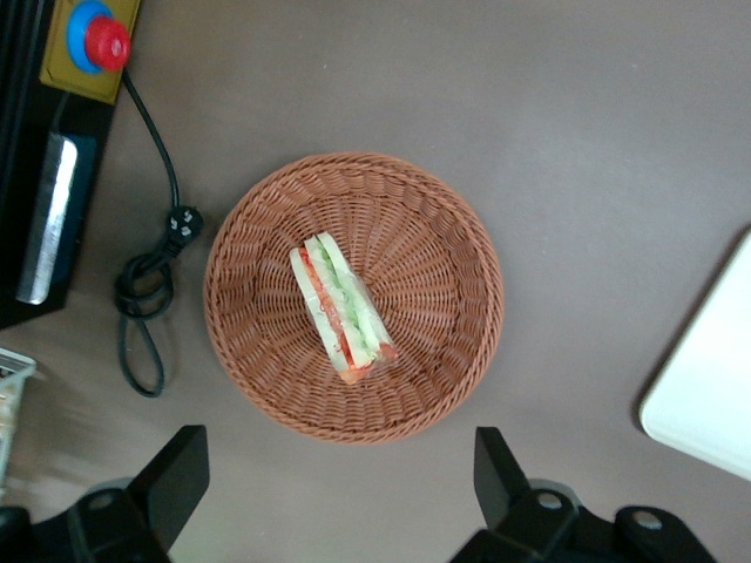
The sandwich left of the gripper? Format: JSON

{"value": true}

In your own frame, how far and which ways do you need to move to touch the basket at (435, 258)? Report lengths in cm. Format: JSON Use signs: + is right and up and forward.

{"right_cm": 7.3, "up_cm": 3.1, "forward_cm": 31.5}

